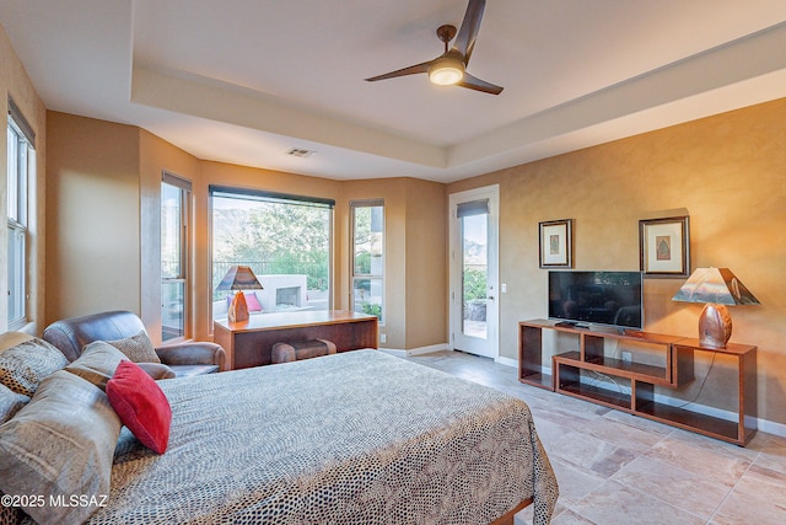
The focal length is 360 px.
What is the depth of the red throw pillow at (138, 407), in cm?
134.3
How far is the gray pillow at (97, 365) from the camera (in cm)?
159.2
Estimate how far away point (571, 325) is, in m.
3.918
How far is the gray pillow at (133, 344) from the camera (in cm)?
263.9
